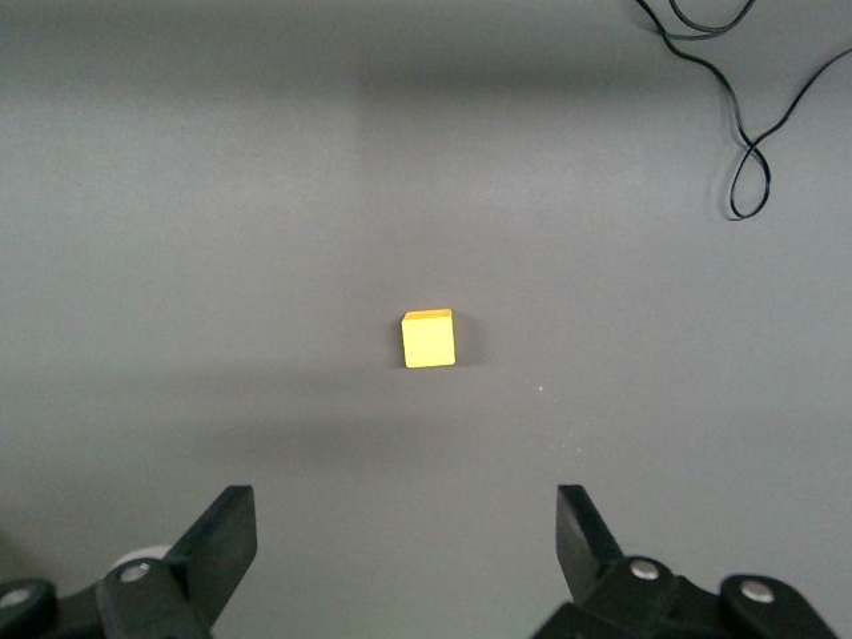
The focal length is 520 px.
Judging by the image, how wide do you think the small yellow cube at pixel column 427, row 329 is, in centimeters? Probably around 5.0 cm.
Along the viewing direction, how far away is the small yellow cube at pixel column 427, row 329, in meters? Roughly 0.525 m.
